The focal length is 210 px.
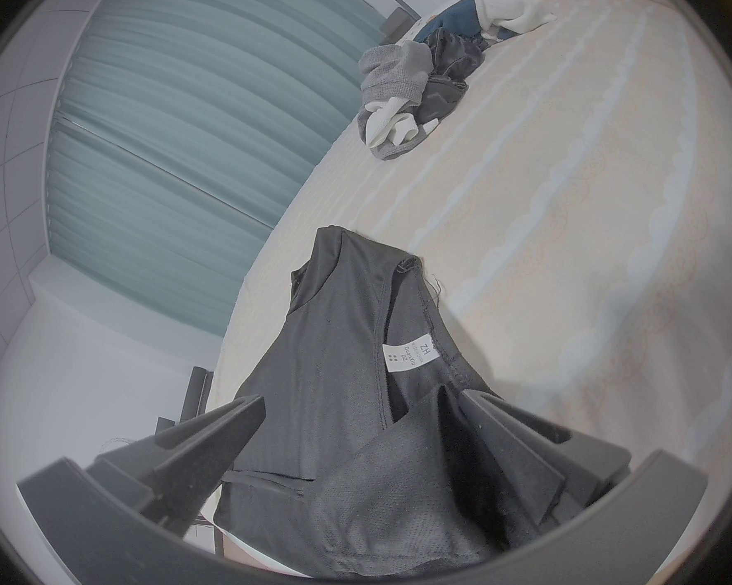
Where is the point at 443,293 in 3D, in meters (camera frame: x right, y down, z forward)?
(0.057, 0.001, 0.153)

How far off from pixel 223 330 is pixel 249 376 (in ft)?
7.795

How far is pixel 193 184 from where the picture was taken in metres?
1.183

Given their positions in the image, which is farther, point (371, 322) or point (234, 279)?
point (234, 279)

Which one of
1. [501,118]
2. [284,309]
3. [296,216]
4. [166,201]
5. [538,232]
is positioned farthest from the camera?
[166,201]

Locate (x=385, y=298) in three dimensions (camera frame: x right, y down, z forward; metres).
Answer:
(0.017, 0.005, 0.185)

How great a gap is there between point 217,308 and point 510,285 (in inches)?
100.00

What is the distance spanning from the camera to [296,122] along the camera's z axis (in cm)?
113.9

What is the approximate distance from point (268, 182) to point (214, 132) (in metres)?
0.530

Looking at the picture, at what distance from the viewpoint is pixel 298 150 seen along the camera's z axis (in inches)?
50.01

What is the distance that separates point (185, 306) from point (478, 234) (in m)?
2.657

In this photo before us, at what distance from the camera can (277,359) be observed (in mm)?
323

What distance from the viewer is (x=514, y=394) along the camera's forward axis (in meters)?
0.092

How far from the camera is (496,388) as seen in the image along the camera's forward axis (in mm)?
100

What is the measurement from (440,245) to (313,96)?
61.43 inches

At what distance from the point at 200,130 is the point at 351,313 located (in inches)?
67.73

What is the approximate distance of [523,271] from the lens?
11.3 cm

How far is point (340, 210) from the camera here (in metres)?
0.390

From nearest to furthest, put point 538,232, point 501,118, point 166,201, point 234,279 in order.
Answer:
point 538,232 → point 501,118 → point 166,201 → point 234,279

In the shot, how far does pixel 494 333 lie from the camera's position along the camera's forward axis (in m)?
0.114

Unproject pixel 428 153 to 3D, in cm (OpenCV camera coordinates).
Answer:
(8.2, -17.9, 24.2)

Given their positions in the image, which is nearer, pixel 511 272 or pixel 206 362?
pixel 511 272

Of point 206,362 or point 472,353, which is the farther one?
point 206,362
